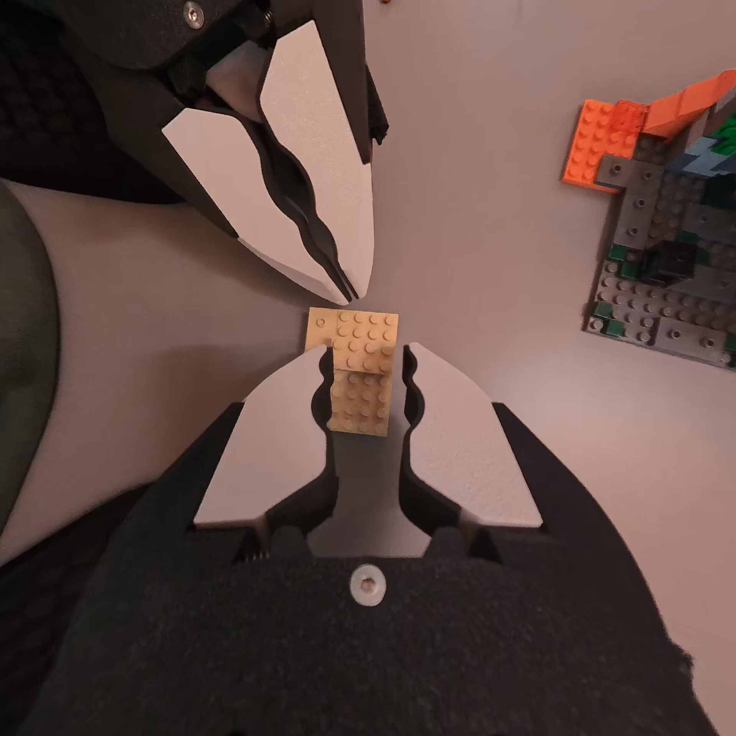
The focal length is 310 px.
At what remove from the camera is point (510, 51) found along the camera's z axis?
0.604ft

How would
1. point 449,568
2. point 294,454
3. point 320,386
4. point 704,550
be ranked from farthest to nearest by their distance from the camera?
point 704,550 → point 320,386 → point 294,454 → point 449,568

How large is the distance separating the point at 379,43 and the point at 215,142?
0.154 metres

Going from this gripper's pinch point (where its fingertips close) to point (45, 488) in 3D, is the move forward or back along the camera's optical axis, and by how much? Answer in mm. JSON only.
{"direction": "forward", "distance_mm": 39}

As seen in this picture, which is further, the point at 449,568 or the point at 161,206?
the point at 161,206

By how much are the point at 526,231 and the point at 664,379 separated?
0.109 metres

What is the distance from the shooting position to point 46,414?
0.599 feet

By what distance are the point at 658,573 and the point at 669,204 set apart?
195 mm

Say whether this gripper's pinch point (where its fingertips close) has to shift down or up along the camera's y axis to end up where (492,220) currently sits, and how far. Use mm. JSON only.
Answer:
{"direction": "up", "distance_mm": 76}

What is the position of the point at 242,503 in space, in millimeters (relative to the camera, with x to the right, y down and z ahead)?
(-27, 29, 65)

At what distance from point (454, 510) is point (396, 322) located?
113mm

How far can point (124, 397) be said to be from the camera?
0.605 feet

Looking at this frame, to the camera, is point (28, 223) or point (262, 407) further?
point (28, 223)

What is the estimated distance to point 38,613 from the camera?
15.7 centimetres

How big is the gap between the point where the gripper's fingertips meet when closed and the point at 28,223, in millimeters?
232

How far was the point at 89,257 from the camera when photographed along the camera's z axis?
0.192m

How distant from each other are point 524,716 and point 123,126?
0.181 meters

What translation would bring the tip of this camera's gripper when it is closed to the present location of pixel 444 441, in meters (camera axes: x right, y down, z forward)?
(0.020, 0.028, -0.064)

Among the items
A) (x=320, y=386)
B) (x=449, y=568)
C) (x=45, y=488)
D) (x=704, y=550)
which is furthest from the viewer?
(x=45, y=488)

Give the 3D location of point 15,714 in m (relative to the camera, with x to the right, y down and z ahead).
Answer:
(-0.176, 0.173, 0.154)

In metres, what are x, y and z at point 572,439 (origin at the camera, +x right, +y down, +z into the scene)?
(0.110, 0.039, 0.166)

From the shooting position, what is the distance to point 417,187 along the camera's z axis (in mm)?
182

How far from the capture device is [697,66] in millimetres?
176

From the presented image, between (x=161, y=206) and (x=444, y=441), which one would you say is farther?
(x=161, y=206)

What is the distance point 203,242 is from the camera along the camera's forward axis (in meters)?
0.188

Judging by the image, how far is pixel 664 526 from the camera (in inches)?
6.29

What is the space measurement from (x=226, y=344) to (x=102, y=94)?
0.111m
